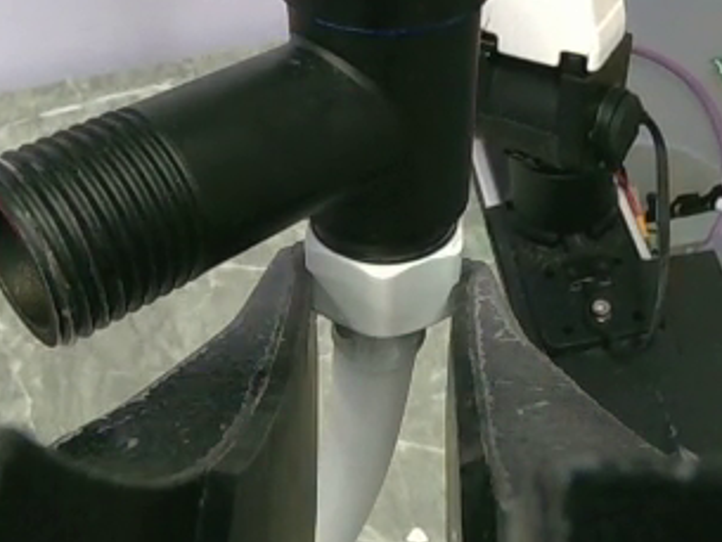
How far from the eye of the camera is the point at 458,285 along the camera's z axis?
0.130 m

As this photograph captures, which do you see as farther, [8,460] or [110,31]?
[110,31]

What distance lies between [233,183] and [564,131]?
0.377m

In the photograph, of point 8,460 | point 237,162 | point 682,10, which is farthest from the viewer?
point 682,10

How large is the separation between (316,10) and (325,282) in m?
0.041

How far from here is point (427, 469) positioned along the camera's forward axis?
35 millimetres

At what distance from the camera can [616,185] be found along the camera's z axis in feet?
1.802

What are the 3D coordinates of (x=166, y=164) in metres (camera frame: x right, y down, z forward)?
(-0.020, -0.011, 0.096)

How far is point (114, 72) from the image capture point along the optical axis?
75.0cm

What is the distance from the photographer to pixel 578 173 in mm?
505

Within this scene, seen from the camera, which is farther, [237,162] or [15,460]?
[237,162]

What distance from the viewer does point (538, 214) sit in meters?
0.537

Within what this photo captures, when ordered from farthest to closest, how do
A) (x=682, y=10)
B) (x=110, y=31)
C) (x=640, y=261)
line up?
(x=110, y=31) > (x=682, y=10) > (x=640, y=261)

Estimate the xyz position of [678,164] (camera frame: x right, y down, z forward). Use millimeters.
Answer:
(203, -68, 575)

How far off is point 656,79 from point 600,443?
24.14 inches

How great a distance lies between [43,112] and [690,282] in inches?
19.57

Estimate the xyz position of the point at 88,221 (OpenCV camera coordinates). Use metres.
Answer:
(-0.026, -0.005, 0.092)

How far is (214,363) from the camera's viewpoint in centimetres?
10.1

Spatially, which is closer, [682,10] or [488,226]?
[488,226]

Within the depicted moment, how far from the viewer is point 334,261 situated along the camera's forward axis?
0.419 ft

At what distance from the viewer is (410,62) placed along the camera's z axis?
0.106 meters

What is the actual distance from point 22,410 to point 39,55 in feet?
1.167

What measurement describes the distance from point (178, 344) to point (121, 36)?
0.332 meters
